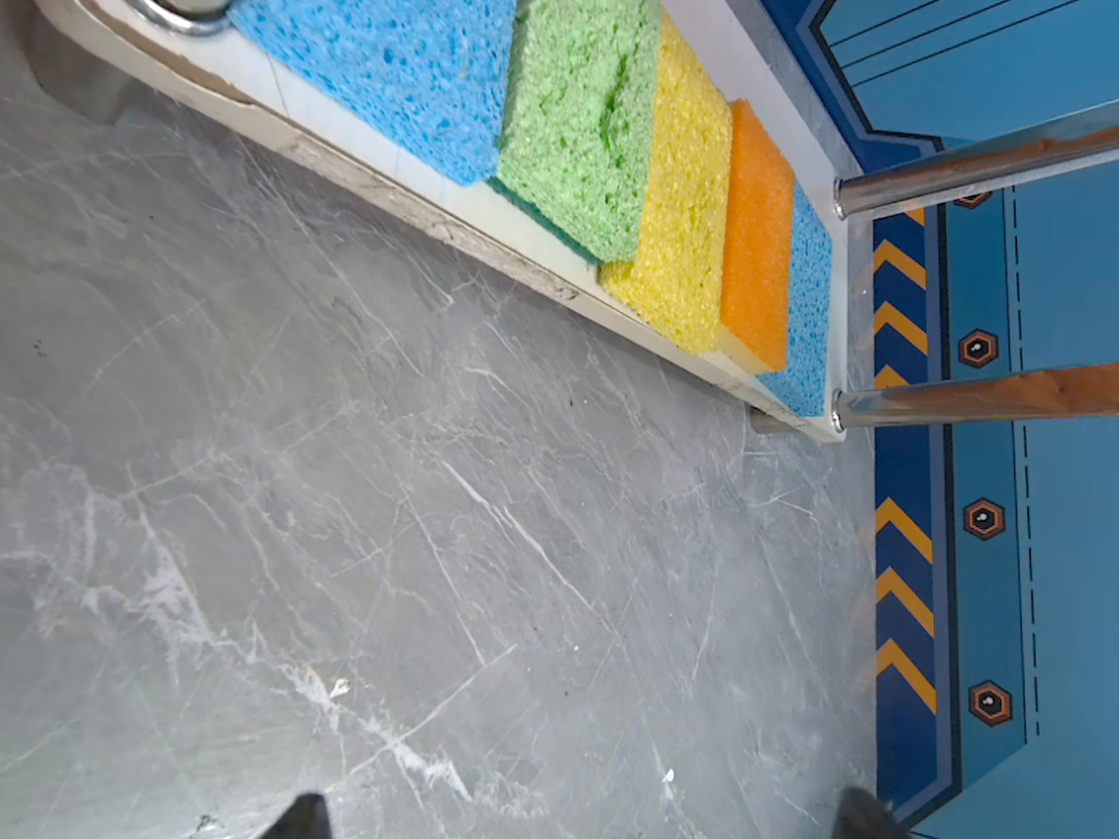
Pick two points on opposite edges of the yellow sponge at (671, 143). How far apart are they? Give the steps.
Real size ≈ 12.5 cm
Opposite edges: (656, 329), (680, 36)
Size in pixels = sqrt((680 - 656)^2 + (329 - 36)^2) = 294 px
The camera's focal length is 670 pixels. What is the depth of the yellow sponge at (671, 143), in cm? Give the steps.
Distance from the camera = focal length * real size / size in pixels = 670 * 12.5 / 294 = 28.5 cm
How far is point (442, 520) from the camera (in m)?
0.28
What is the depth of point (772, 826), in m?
0.54
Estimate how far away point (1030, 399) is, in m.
0.42
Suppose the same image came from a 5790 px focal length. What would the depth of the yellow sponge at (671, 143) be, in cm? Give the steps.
Distance from the camera = focal length * real size / size in pixels = 5790 * 12.5 / 294 = 246.2 cm
